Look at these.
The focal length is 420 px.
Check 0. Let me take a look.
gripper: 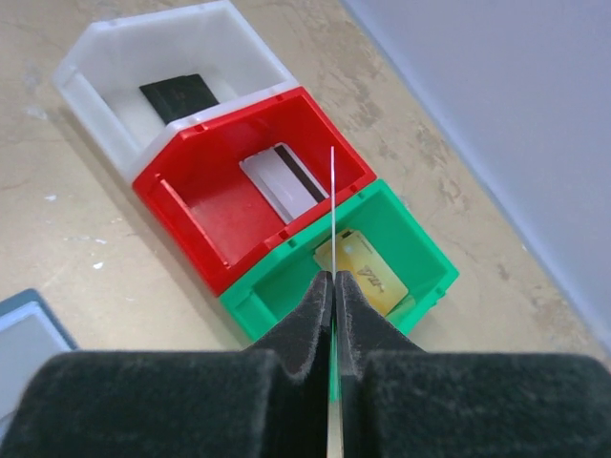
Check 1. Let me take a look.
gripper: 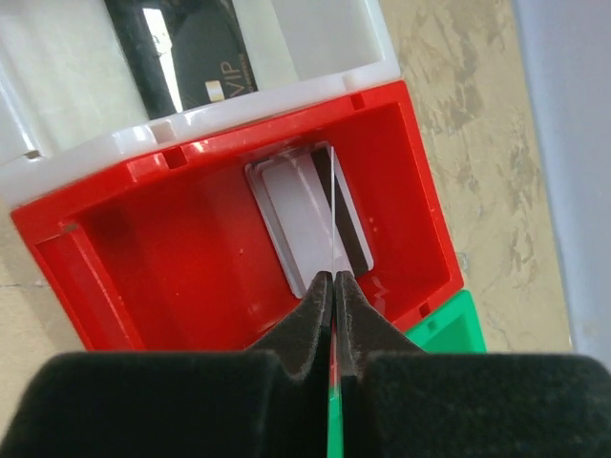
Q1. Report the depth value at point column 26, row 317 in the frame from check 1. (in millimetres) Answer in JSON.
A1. {"value_mm": 199}

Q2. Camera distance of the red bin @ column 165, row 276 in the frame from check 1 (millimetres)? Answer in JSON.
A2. {"value_mm": 224}

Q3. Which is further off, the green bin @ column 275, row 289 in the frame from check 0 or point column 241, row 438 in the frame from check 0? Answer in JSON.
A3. {"value": "green bin @ column 275, row 289 in the frame from check 0"}

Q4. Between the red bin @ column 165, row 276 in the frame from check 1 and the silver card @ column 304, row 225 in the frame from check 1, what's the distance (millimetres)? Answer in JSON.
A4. {"value_mm": 84}

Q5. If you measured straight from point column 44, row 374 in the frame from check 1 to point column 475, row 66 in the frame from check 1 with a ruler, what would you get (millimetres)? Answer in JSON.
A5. {"value_mm": 395}

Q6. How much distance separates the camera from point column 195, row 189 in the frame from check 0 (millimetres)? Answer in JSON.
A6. {"value_mm": 404}

